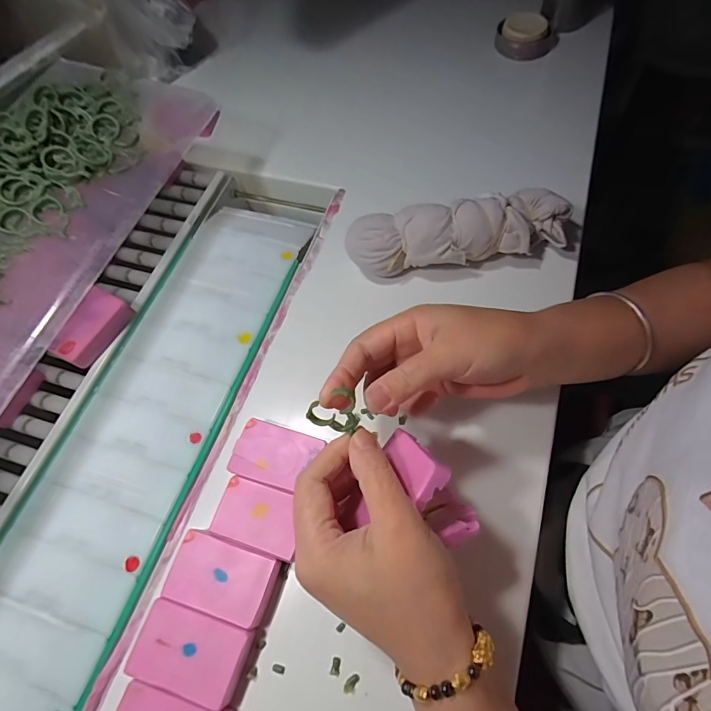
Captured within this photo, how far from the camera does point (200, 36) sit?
642 millimetres

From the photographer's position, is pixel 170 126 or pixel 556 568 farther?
pixel 170 126

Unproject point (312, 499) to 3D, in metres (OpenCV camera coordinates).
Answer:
(-0.021, 0.075, 0.218)

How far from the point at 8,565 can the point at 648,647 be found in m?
0.415

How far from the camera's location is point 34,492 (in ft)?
1.140

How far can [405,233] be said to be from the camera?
36.2 centimetres

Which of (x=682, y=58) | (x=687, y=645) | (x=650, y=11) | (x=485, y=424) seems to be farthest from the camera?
(x=682, y=58)

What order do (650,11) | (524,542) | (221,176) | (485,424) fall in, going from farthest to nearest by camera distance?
(650,11) > (221,176) > (485,424) > (524,542)

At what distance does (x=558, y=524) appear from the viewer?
35.0cm

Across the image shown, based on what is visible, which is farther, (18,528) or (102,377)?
(102,377)

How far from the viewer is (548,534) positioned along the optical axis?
1.152 ft

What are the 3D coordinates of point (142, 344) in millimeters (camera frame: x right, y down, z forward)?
(-191, -10, 396)

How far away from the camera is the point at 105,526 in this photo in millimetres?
325

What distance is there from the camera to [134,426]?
14.18 inches

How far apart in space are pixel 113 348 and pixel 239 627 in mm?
267

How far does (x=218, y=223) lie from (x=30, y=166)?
153 mm

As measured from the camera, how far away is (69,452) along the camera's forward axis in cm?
35.8

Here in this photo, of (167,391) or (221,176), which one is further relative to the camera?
(221,176)

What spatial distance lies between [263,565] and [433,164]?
91.4 cm

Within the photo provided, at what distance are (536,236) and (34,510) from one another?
478 mm

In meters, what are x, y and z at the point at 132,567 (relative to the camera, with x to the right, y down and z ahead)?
(-0.158, 0.154, 0.312)

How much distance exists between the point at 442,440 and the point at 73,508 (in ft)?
0.945

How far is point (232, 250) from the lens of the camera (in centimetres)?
42.9
